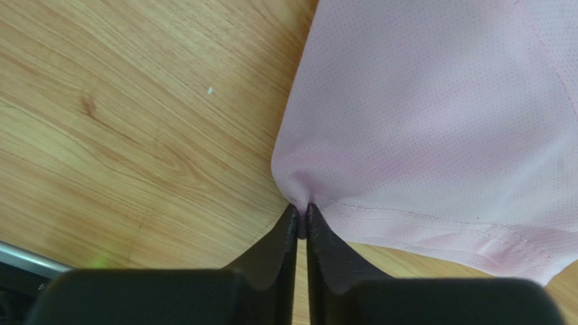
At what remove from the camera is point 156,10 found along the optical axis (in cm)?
11.1

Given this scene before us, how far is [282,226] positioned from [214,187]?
1.89 inches

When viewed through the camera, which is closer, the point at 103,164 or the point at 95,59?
the point at 95,59

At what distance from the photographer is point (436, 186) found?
0.143 meters

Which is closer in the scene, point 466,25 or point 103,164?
point 466,25

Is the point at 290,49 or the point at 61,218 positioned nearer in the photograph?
the point at 290,49

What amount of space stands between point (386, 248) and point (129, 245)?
0.422 ft

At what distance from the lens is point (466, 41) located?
11.4 centimetres

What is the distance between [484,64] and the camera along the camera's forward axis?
11.8cm

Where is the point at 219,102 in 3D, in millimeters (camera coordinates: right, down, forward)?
(-26, -23, 127)

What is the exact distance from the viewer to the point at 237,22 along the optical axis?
11.3 centimetres

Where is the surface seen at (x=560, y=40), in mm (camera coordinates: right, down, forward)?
(99, -45, 115)

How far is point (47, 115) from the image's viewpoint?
128mm

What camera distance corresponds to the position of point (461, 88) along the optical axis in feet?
0.403

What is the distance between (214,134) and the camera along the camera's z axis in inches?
5.25

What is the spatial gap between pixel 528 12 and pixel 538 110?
0.131ft

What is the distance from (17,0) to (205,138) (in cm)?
7.3

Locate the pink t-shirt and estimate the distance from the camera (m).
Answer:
(445, 120), 0.129 m
